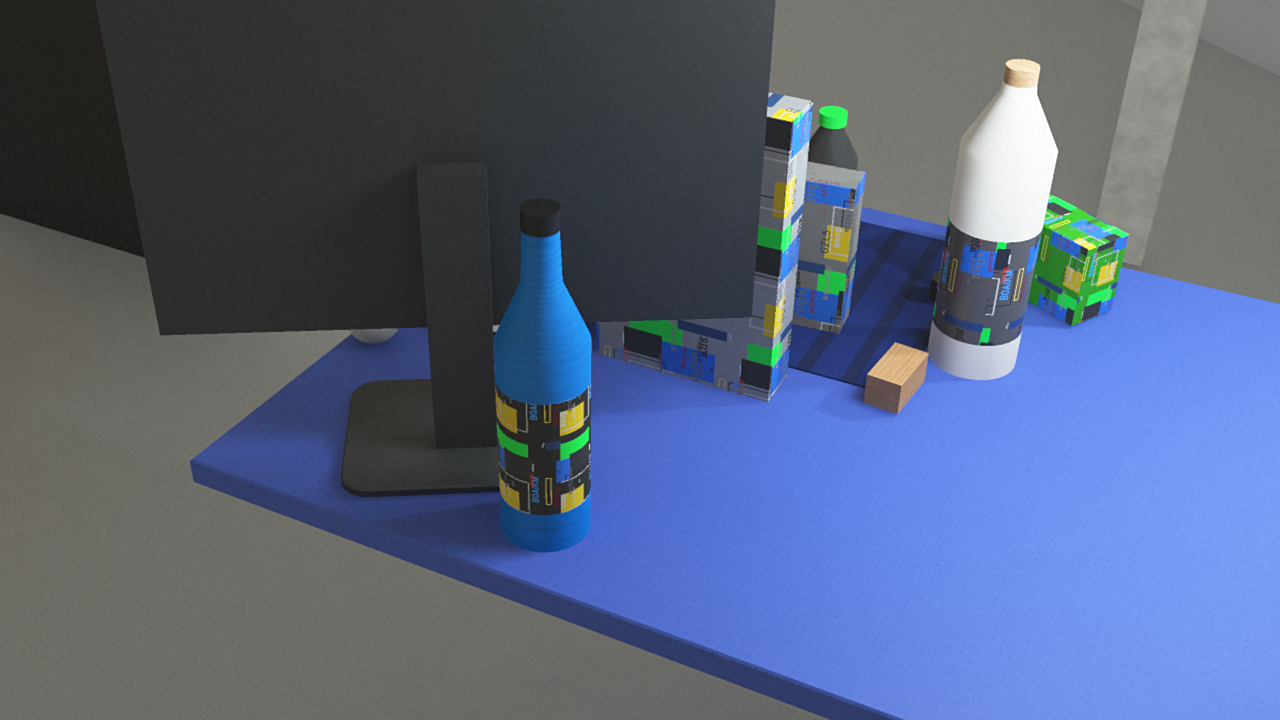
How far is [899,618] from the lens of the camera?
1.128 metres

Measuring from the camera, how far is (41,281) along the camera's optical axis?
3.281 metres

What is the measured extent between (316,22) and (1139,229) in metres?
2.725

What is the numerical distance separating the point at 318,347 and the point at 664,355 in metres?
1.822

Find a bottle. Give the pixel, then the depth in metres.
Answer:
(993, 231), 1.324 metres

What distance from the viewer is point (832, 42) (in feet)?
15.284

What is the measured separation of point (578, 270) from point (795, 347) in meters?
0.316

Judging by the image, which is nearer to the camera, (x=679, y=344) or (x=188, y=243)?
(x=188, y=243)

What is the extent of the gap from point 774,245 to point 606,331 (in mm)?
219

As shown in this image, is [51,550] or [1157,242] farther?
[1157,242]

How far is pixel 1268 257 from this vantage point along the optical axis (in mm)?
3504

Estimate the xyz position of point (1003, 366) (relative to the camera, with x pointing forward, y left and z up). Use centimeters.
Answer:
(141.2, -36.0, -0.6)

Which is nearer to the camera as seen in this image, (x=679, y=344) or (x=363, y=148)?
(x=363, y=148)

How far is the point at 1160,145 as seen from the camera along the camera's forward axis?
3.279m

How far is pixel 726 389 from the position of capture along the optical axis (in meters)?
1.387

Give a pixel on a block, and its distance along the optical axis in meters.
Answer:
(895, 378), 1.349 meters

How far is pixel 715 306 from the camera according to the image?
1.259 meters

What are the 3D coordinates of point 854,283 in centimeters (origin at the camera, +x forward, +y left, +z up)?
(156.2, -23.5, 8.4)

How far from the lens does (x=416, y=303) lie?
1.229 metres
